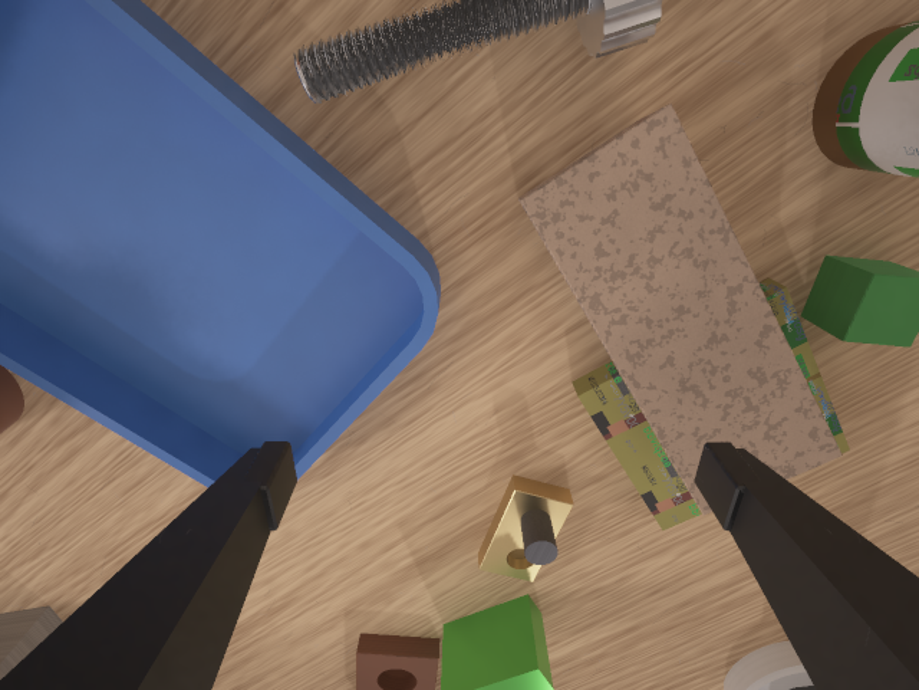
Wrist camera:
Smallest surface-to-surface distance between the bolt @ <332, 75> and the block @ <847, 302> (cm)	14
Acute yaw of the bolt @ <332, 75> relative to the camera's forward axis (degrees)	73
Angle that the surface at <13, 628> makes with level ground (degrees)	90
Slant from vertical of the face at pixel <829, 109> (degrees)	0
